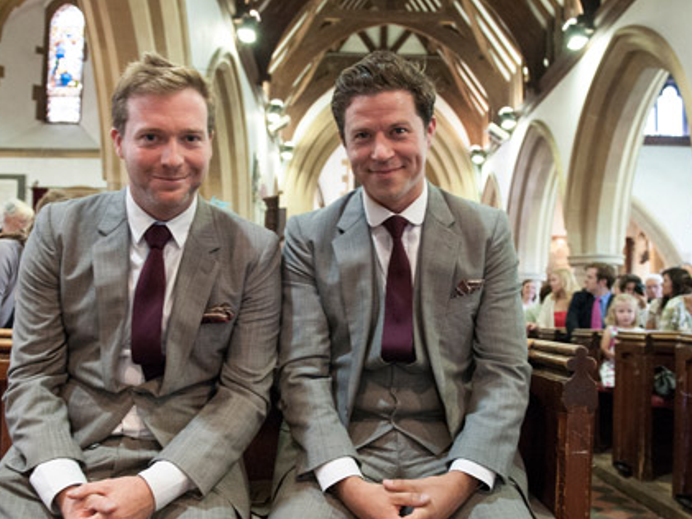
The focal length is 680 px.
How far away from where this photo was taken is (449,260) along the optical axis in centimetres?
170

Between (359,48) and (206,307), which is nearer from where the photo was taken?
(206,307)

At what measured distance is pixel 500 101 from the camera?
1379cm

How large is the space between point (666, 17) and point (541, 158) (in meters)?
5.56

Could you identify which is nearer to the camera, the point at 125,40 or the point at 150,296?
the point at 150,296

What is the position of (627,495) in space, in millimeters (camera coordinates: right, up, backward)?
(1590, -1336, -3837)

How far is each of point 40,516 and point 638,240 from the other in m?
18.1

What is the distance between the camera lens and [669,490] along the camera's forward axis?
3673 millimetres

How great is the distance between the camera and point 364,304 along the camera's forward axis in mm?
1654

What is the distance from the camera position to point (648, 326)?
20.7 feet

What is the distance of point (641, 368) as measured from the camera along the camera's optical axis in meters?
3.90

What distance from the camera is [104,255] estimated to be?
158 centimetres

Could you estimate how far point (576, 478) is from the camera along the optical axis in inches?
63.8

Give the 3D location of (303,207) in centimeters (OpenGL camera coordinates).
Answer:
(-112, 134, -1789)

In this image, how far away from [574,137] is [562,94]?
40.3 inches

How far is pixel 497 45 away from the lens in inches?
531

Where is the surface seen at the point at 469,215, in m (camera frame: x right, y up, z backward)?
(0.32, 0.11, -1.77)

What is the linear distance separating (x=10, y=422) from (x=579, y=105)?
30.0ft

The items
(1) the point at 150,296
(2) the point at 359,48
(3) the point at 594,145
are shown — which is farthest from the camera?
(2) the point at 359,48

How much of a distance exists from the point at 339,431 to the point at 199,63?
6383mm

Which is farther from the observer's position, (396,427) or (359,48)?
(359,48)

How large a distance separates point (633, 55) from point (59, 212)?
7977mm

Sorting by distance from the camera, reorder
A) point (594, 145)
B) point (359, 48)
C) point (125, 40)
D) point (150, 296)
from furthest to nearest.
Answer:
point (359, 48) → point (594, 145) → point (125, 40) → point (150, 296)
